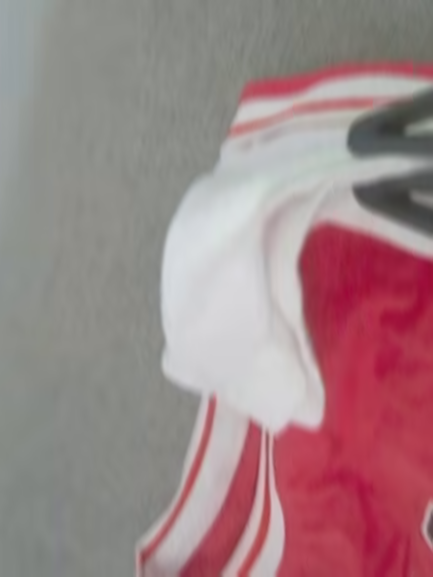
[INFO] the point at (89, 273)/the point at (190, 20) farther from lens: the point at (89, 273)
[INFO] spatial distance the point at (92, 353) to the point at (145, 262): 57 millimetres
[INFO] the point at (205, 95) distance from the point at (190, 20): 32 millimetres
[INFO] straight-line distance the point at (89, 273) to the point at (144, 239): 41 millimetres
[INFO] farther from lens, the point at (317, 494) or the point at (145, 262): the point at (145, 262)
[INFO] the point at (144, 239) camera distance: 269 millimetres
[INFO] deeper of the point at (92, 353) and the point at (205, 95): the point at (92, 353)
